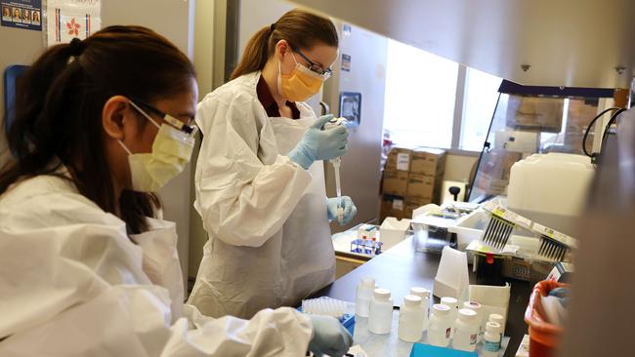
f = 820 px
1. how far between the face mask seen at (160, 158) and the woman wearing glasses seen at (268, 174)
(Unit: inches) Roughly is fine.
16 in
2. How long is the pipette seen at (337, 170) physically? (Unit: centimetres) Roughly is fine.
30 cm
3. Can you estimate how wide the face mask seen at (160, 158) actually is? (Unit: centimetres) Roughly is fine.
16 cm
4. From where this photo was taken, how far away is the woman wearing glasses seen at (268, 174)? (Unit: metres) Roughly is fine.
1.98 m
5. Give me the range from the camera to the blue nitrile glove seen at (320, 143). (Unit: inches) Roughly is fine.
82 in
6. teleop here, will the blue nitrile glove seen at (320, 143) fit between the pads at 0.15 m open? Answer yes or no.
yes
